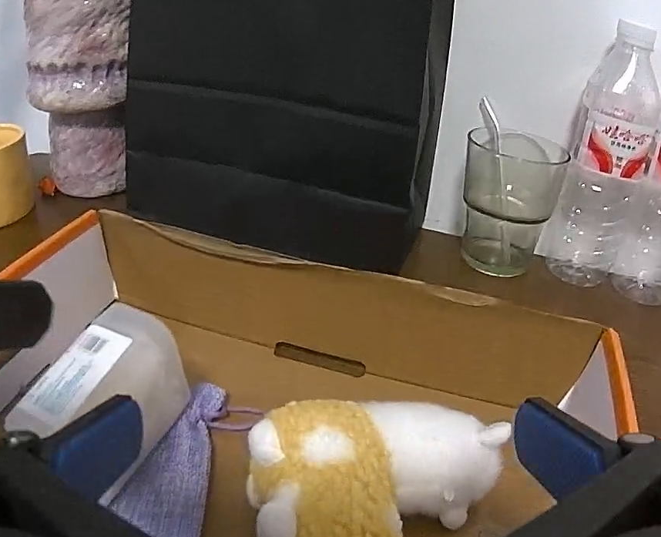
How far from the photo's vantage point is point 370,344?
34.1 cm

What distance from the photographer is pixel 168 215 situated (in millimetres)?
493

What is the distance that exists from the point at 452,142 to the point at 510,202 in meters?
0.097

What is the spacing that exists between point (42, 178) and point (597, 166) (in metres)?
0.545

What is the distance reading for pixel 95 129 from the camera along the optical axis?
50.6 cm

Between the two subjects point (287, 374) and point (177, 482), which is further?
point (287, 374)

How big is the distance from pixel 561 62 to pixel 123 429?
17.76 inches

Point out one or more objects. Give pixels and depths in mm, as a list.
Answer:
- plush toy [367, 461]: 223 mm

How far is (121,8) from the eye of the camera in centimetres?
45.2

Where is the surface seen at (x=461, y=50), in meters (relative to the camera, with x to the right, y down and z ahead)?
(0.113, -0.188, 0.460)

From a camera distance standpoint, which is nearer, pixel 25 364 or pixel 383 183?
pixel 25 364

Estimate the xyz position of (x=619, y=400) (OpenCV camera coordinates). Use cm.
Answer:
(13.7, 6.3, 24.4)

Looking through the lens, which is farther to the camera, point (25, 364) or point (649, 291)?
point (649, 291)

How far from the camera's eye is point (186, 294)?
36.9 centimetres

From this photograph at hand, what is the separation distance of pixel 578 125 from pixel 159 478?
0.402m

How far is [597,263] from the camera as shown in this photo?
18.23 inches

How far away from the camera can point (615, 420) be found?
0.779ft

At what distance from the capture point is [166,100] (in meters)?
0.447
